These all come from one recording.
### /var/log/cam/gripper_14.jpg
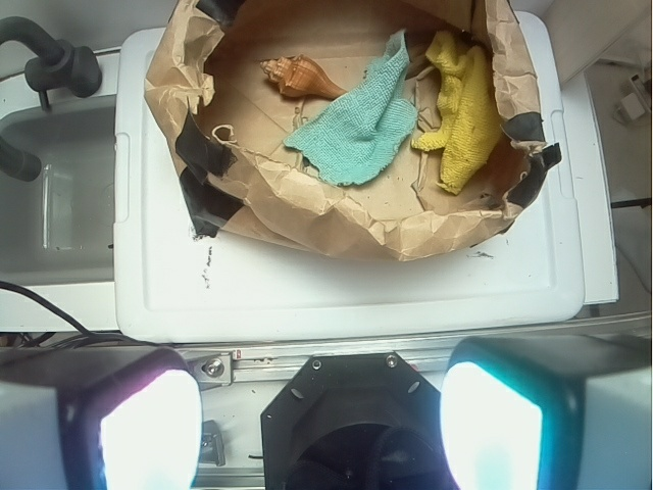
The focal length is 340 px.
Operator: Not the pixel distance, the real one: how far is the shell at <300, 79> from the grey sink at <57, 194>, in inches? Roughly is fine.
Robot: 11 inches
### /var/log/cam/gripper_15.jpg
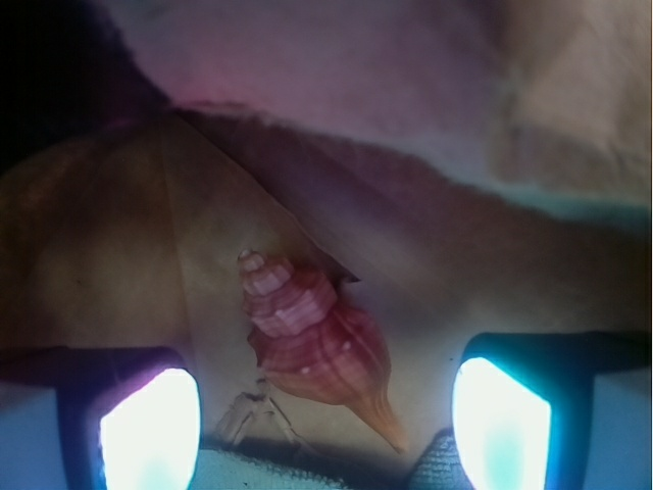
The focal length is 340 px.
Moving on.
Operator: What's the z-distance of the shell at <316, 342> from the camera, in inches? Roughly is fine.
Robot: 3 inches
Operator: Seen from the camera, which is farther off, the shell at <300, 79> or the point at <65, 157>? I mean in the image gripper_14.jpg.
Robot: The point at <65, 157>
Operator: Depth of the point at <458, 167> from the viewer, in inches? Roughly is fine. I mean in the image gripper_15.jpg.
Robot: 4 inches
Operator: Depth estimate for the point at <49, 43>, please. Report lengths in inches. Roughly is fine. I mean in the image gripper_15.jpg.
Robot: 4 inches
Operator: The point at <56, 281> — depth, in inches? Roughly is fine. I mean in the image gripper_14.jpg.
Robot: 13 inches
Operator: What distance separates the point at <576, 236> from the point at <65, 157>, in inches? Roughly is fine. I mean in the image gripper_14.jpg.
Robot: 20 inches
